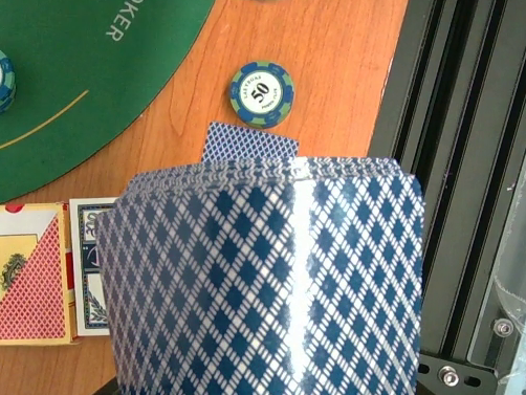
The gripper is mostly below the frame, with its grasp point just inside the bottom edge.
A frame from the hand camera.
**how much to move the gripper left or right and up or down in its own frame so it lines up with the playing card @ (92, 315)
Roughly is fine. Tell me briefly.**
Move 11 cm left and 8 cm down.

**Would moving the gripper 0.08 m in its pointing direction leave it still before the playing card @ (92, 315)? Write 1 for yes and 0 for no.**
1

